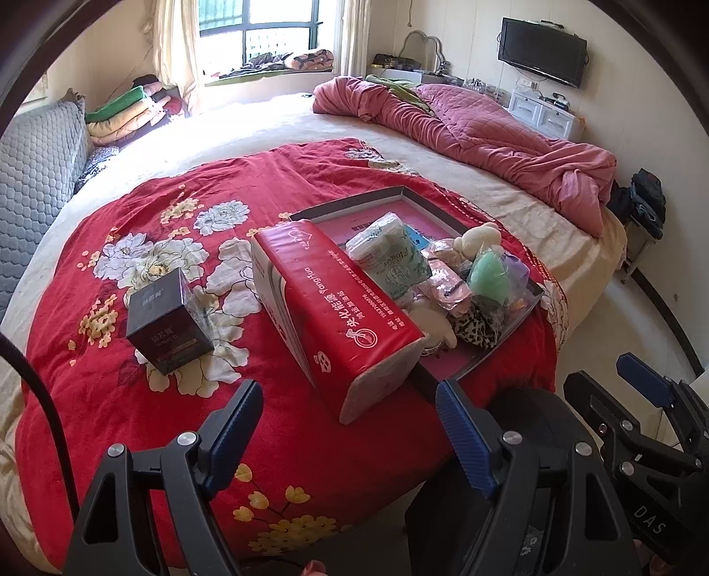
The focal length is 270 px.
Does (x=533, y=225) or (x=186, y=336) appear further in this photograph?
(x=533, y=225)

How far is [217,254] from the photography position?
1.152 ft

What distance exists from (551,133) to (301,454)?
2.25 meters

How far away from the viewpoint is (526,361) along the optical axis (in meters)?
0.28

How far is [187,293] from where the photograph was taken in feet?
0.82

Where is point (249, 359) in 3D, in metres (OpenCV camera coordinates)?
(-0.105, 0.050, 0.263)

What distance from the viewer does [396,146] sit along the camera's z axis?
0.72m

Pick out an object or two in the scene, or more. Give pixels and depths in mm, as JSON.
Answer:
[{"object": "red blanket", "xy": [133, 363], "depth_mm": 240}]

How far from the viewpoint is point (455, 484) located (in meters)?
0.22

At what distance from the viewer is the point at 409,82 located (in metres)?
1.10

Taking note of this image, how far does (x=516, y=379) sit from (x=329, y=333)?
0.792 feet

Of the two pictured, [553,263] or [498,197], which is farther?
[498,197]

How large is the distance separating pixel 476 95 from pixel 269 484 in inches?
53.69

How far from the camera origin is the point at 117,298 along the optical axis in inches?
11.47

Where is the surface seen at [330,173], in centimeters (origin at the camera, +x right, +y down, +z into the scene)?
(-4.4, -28.1, 51.0)

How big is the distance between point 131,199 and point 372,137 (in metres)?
0.74

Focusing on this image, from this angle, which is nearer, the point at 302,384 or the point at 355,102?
the point at 302,384

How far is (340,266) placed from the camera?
0.23 m
